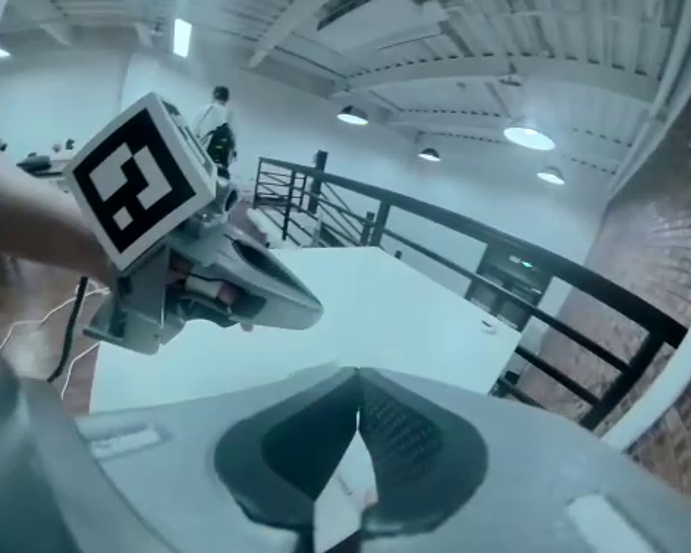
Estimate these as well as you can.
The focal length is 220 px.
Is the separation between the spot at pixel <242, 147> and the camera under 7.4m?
yes
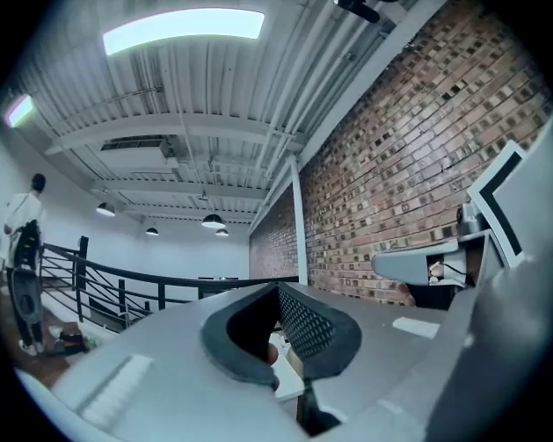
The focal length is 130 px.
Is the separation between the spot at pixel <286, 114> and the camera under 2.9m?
yes
